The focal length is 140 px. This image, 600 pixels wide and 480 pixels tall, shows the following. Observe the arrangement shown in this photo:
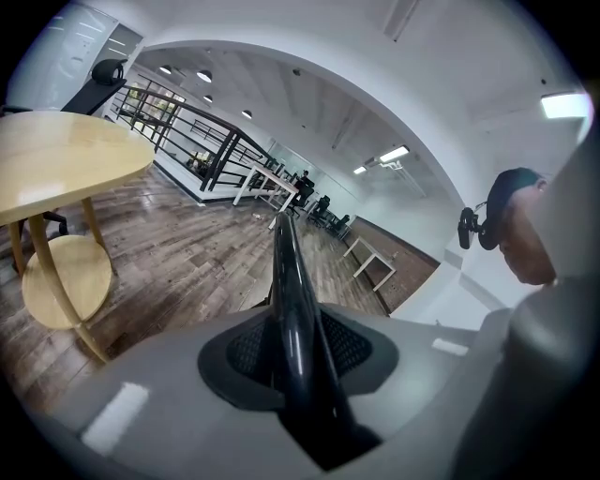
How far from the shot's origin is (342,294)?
1.944m

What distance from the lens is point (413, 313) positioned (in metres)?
1.746

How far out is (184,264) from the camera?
2.667 feet

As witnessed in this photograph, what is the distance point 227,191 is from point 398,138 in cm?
432.3

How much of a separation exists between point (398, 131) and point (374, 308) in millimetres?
2774

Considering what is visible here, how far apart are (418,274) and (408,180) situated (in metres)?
2.439

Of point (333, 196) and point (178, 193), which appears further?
point (333, 196)

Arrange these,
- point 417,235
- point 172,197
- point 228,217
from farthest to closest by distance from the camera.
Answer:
point 417,235
point 228,217
point 172,197

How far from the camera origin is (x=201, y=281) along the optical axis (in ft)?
2.661

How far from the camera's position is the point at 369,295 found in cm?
261.9

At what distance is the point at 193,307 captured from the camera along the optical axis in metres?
0.646

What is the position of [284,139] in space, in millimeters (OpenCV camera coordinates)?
(-440, -4197, 5392)

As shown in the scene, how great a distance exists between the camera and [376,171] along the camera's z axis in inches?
192.74

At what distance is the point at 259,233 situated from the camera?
1.909 metres

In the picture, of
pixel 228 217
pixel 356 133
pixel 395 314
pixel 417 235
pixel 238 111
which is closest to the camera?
pixel 228 217

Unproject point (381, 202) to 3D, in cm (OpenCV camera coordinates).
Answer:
(348.2, -138.8, 510.8)

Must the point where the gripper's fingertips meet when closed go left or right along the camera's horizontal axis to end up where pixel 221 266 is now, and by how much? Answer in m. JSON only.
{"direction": "left", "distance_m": 0.586}

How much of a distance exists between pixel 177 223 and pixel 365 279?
391.6cm

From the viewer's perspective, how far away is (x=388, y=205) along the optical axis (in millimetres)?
4508

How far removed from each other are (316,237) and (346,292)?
1.955m

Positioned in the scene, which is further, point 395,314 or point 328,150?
point 328,150

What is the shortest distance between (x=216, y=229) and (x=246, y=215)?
0.817 m

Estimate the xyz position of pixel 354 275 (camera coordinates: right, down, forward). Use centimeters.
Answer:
(137.6, 89.3, 303.4)

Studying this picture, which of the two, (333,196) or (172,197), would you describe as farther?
(333,196)

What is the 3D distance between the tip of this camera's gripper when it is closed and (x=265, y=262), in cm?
140.3

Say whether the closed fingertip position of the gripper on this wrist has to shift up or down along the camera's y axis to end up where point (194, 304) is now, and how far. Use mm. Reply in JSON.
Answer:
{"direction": "down", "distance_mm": 338}

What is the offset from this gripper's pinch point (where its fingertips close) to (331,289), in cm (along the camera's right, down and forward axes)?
(50.4, 68.9, 176.5)
